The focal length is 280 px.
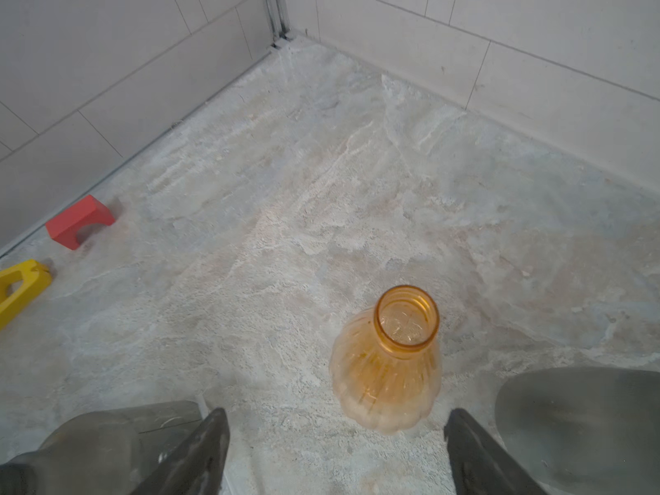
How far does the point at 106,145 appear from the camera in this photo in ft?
1.544

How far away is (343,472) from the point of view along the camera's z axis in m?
0.234

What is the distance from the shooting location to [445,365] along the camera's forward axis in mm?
264

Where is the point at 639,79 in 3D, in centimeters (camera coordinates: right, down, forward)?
(32.0, -16.1, 28.7)

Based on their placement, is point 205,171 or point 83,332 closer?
point 83,332

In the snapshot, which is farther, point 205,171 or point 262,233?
point 205,171

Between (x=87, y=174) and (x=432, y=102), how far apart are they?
56.0 cm

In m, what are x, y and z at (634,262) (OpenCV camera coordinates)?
(0.328, 0.015, 0.288)

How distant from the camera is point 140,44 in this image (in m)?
0.440

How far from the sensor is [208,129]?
460 millimetres

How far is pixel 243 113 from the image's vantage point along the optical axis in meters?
0.470

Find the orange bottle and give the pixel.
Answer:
[385,372]

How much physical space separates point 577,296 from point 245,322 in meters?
0.354

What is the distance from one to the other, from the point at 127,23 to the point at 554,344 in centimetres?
65.3

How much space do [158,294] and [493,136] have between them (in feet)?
1.568

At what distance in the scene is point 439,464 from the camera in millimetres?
229

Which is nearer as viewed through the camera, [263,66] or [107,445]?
[107,445]

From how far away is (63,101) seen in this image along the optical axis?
1.342 ft
